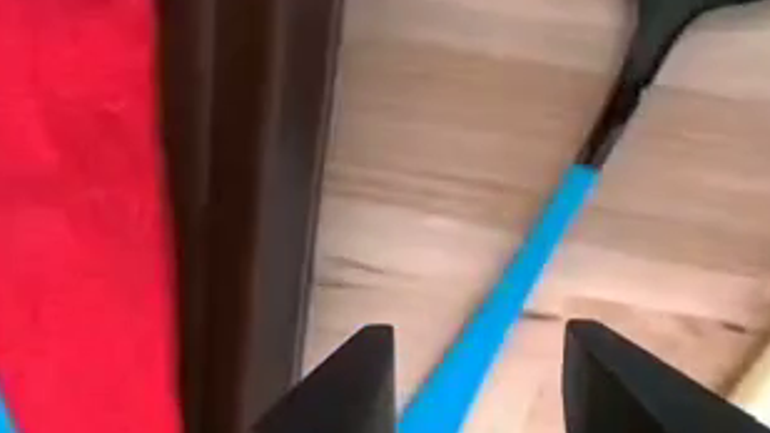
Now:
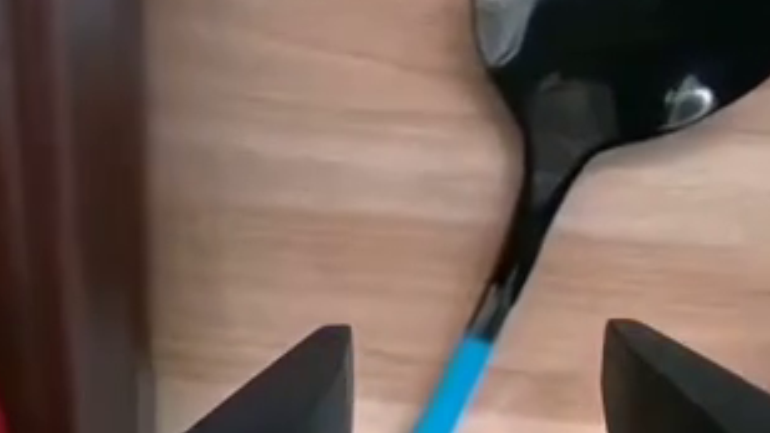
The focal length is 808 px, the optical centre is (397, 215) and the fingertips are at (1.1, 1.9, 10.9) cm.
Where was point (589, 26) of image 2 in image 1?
out of view
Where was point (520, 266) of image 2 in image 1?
[621, 115]
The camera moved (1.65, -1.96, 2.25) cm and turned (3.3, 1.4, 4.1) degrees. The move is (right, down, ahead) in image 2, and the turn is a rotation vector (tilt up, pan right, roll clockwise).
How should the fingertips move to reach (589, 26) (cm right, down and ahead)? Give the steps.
Match in image 1: out of view, so can't triangulate
Estimated depth ≈ 9.8 cm
Right of the camera = (x - centre x) · depth / focal length = (589 - 397) · 9.8 / 808 = 2.3 cm
Down from the camera = (y - centre y) · depth / focal length = (26 - 215) · 9.8 / 808 = -2.3 cm
From the fingertips = (right, down, depth) - fingertips = (2.3, -2.3, 9.8) - (1.1, 1.9, 10.9) = (1.2, -4.2, -1.1) cm
Between the fingers? no
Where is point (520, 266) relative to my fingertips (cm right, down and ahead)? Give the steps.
Match in image 1: (621, 115)
Lens distortion: small
Without the rotation = (621, 115) rotated by (-3.3, -1.4, -4.1) degrees = (593, 148)
Parallax in y = 148 - 266 = -118 px
Pixels from centre = 148 - 215 = -67 px
Depth = (focal length · move down - pixels from centre · move ahead) / parallax = (808 · (-1.96) - (-67) · 2.25) / (-118) = (-1583.68 - (-150.75)) / (-118) = -1432.93 / (-118) = 12.1 cm
Right of the camera = (x - centre x) · depth / focal length = (520 - 397) · 12.1 / 808 = 1.8 cm
Down from the camera = (y - centre y) · depth / focal length = (266 - 215) · 12.1 / 808 = 0.8 cm
From the fingertips = (right, down, depth) - fingertips = (1.8, 0.8, 12.1) - (1.1, 1.9, 10.9) = (0.7, -1.1, 1.2) cm
Between the fingers? maybe
